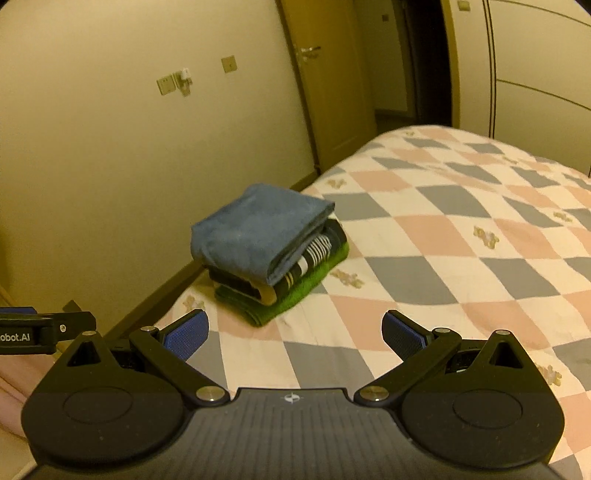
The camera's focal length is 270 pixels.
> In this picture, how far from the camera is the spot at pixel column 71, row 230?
1.003 m, roughly.
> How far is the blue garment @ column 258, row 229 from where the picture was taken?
The camera is 0.546 m from the blue garment @ column 258, row 229.
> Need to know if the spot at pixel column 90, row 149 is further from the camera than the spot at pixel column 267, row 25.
nope
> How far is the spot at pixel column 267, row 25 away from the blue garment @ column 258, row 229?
The distance is about 1.577 m.
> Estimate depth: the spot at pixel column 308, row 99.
Roughly 1.683 m.
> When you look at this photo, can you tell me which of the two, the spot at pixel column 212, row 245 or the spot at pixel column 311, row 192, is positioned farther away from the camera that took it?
I think the spot at pixel column 311, row 192.
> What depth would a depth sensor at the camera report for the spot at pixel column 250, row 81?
Around 1.420 m.
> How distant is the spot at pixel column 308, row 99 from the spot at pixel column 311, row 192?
Around 1.161 m.
